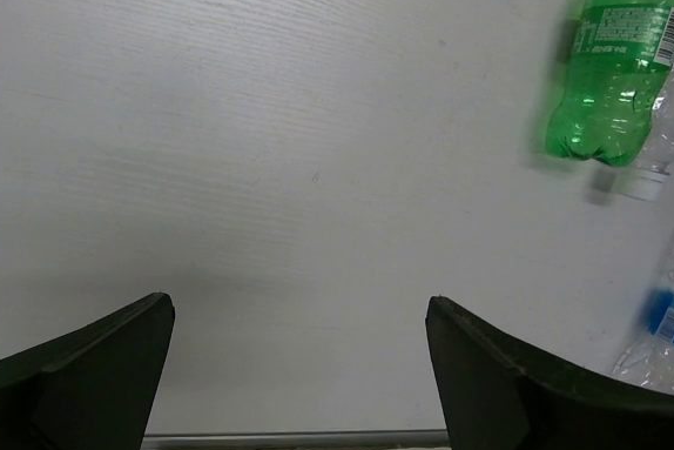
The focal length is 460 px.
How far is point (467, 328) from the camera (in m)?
0.111
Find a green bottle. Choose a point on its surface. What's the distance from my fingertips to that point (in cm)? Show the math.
Where the fingertips would meet: pixel (296, 305), depth ≈ 14.9 cm
Green bottle: pixel (635, 14), depth ≈ 28.1 cm
Forward = object depth - fingertip depth = 28.1 - 14.9 = 13.2 cm
Right of the fingertips ≈ 20.4 cm
Down from the fingertips ≈ -16.4 cm
Straight-line distance = √(forward² + right² + down²) = √(13.2² + 20.4² + (-16.4)²) = 29.3 cm
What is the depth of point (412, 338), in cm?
37.1
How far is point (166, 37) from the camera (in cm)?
25.4
